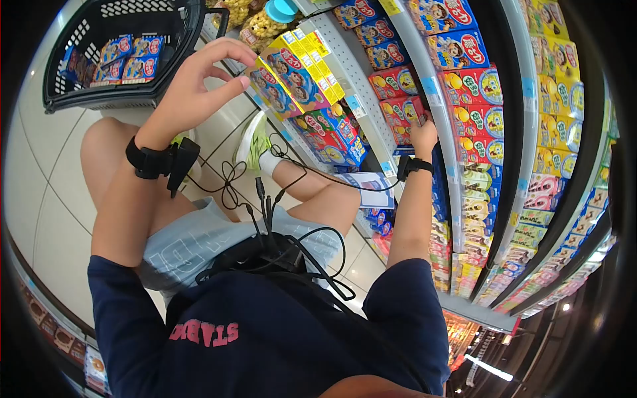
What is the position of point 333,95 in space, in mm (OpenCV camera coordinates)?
(54, -265, 524)

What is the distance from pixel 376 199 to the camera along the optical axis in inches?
34.83

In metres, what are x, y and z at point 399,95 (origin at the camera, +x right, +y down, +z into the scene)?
(0.270, -0.301, 0.555)

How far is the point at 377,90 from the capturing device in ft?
1.933

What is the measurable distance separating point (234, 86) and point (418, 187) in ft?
1.382

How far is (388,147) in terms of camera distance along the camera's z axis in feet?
2.258

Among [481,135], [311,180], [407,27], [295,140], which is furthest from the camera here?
[295,140]

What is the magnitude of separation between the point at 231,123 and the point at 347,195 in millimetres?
564

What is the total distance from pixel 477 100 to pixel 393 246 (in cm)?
39.1

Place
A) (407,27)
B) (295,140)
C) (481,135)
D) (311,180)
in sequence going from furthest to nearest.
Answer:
(295,140) → (311,180) → (481,135) → (407,27)

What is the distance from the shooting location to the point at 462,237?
2.511 feet

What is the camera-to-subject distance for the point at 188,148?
21.9cm

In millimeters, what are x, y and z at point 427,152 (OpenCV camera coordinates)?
(287, -95, 454)

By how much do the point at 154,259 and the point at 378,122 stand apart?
70.0cm

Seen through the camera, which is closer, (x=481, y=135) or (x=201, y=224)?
(x=201, y=224)

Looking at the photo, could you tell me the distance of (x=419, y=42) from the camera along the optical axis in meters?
0.307

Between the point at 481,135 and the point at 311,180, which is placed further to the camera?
the point at 311,180

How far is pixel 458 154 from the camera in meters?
0.472

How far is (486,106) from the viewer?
0.313 metres

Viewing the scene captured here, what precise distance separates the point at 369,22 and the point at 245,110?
2.027 ft

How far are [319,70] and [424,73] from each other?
10.87 inches

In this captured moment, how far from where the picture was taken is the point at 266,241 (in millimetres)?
356

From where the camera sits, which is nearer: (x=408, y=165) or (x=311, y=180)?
(x=408, y=165)
